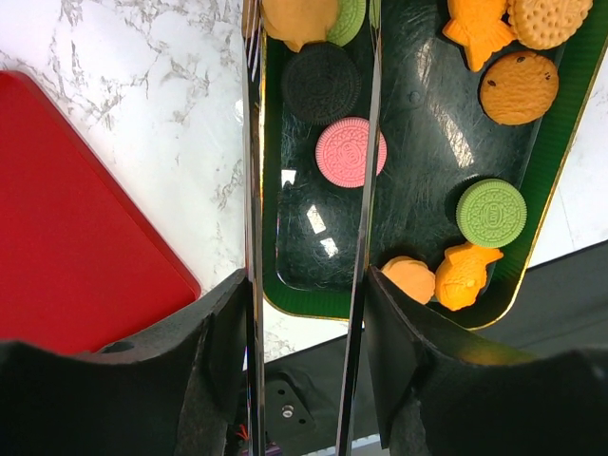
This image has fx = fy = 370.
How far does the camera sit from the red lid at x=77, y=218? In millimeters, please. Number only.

269

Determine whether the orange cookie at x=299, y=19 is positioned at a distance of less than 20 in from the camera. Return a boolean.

True

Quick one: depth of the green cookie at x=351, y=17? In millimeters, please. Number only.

203

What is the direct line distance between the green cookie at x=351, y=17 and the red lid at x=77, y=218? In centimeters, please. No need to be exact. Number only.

23

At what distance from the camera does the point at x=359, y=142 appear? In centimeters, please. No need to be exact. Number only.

23

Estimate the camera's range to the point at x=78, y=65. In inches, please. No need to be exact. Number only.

9

